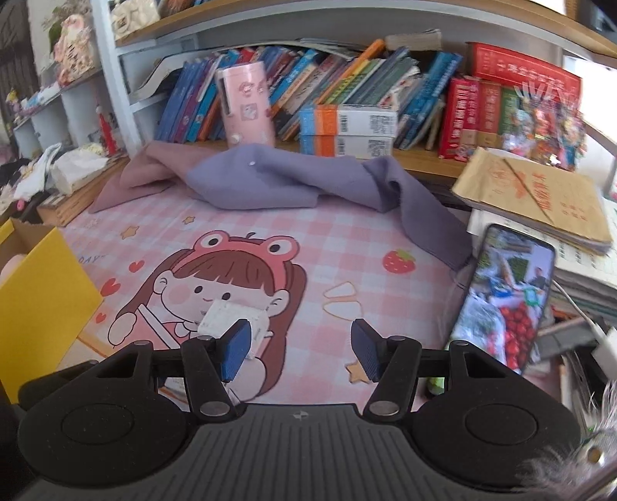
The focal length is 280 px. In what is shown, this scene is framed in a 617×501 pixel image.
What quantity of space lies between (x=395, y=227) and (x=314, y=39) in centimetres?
33.9

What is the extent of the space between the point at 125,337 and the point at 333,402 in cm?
22.2

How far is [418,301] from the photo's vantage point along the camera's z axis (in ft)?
0.87

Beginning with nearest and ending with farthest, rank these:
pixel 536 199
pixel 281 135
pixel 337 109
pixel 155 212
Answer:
pixel 536 199, pixel 337 109, pixel 155 212, pixel 281 135

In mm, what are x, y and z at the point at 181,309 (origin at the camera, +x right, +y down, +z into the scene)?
(-124, 56, 285)

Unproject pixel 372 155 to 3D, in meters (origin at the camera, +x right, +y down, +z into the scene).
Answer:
(0.114, -0.157, 0.415)

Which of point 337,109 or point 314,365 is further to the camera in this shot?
point 337,109

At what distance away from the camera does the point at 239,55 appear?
42.3 centimetres

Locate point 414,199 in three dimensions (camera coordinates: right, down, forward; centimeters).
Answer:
(14.4, -7.1, 33.4)

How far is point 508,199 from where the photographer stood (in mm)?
223

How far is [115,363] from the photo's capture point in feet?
0.23

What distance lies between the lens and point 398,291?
0.28 meters

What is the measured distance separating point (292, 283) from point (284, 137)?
12.13 inches

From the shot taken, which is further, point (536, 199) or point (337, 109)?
point (337, 109)

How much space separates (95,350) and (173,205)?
282mm

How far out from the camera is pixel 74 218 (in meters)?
0.49

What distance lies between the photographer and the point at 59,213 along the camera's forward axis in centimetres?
44.5

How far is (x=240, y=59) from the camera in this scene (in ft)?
1.40

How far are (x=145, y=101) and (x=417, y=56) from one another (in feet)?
1.85

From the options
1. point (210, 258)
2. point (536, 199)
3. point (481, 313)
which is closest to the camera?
point (481, 313)

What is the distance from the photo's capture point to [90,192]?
0.51m
